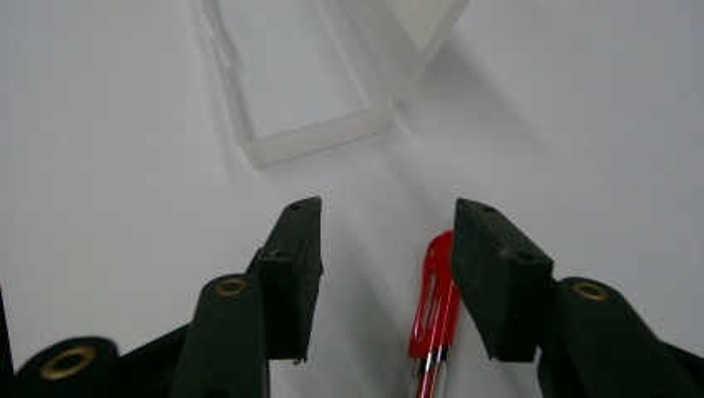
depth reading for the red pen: 133 millimeters
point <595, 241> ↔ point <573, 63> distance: 108 millimeters
